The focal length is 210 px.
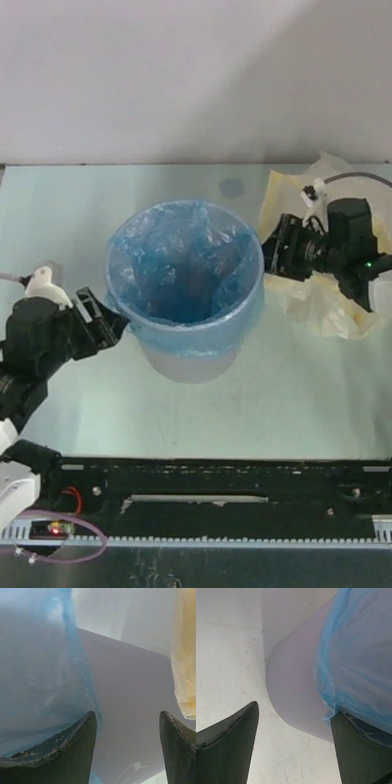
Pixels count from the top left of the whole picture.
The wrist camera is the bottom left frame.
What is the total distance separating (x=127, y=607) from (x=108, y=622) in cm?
5.7

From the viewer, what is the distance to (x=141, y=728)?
200mm

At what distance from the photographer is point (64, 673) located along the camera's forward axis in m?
0.173

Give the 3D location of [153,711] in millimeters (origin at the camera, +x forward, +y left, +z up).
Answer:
(211, -58, -27)

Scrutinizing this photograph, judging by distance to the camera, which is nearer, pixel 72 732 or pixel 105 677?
pixel 72 732

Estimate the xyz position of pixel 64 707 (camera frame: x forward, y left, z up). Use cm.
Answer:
(16.8, 2.6, -1.7)

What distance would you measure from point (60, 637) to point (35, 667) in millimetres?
35

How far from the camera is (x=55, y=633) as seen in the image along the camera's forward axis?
0.183m

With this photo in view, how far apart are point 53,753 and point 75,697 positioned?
3.79 inches

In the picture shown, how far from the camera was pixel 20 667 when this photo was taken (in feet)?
0.553

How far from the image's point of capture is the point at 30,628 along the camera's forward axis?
0.178 meters

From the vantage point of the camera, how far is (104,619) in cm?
43.7

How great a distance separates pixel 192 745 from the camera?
0.078m

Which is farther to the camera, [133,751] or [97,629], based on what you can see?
[97,629]

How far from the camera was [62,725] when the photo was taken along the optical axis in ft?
0.543

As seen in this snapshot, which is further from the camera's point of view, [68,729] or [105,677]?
[105,677]

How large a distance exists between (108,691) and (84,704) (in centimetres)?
2.8
